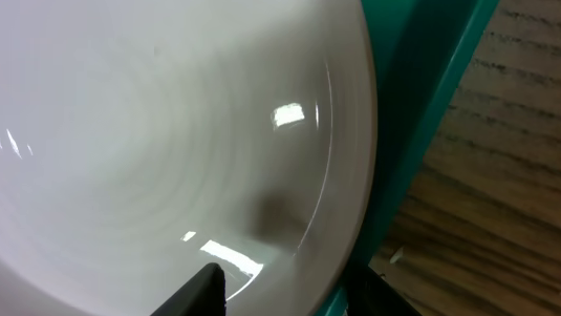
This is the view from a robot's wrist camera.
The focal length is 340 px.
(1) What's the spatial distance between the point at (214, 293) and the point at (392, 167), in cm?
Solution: 5.6 centimeters.
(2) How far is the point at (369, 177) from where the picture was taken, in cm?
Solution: 9.1 centimeters.
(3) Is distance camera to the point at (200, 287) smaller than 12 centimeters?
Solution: Yes.
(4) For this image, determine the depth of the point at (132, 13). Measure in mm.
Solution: 108 millimeters.
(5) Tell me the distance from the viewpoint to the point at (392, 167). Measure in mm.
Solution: 91 millimeters.
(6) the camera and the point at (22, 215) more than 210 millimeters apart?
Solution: No.
